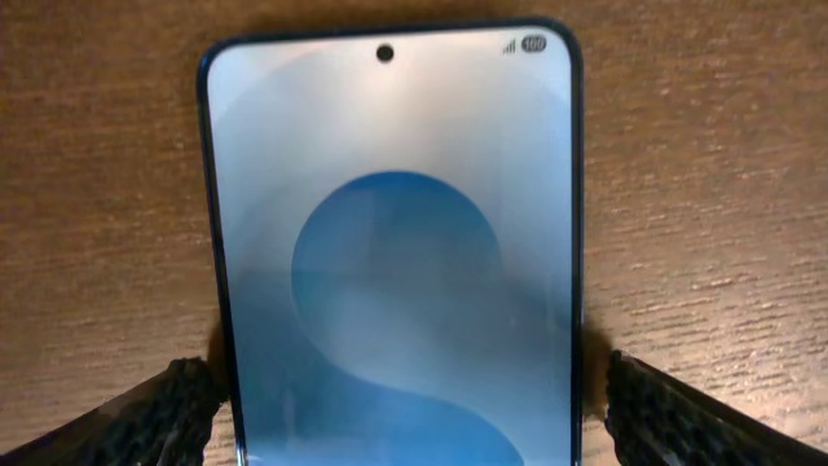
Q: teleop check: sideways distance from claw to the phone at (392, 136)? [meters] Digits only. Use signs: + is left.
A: 0.003
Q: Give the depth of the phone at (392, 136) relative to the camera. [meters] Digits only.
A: 0.083
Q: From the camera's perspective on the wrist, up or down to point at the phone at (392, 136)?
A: up
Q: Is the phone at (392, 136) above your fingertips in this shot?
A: yes
